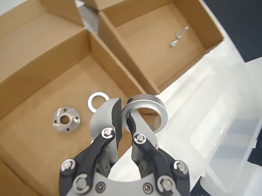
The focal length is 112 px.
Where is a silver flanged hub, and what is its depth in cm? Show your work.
Location: (58, 119)
Edge pixels: (52, 120), (80, 120)
Span in the image = 80 - 52 = 28 px
True span ≈ 5.6 cm
Depth = focal length * true span / span in the image = 112 * 5.6 / 28 = 22.4 cm
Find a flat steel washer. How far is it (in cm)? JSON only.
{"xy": [89, 102], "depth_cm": 24.8}
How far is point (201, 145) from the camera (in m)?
0.340
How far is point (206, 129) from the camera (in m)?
0.353
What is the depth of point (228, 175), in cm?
26.6
